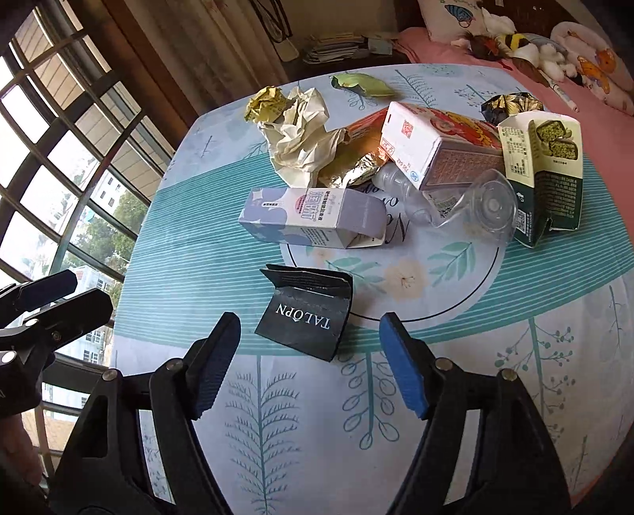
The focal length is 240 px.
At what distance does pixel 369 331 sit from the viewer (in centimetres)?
15.7

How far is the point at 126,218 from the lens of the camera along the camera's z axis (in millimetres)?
524

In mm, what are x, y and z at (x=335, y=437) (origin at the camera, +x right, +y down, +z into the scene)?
(17, 128, 126)

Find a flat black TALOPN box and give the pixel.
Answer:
(305, 317)

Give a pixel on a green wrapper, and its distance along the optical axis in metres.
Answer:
(363, 85), 0.266 metres

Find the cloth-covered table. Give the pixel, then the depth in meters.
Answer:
(277,416), 0.143 meters

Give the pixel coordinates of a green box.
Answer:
(551, 178)

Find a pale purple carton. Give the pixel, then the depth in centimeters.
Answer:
(313, 216), 17.0 centimeters

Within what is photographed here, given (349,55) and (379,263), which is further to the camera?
(349,55)

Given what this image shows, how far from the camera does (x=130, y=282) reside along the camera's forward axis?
259 mm

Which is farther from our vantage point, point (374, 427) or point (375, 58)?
point (375, 58)

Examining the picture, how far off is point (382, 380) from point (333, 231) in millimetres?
108

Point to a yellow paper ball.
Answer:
(266, 103)

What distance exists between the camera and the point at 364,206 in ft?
0.578

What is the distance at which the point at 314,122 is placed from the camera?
197 mm

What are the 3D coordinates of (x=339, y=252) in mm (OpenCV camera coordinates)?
(23, 4, 192)

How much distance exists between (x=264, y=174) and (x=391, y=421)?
266 millimetres

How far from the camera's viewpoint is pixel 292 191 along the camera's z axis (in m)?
0.185

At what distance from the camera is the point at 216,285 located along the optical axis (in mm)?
213

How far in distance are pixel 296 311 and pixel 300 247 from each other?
0.058 metres

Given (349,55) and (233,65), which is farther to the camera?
(349,55)

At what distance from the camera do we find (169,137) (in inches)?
26.27

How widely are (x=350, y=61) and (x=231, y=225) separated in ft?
3.223
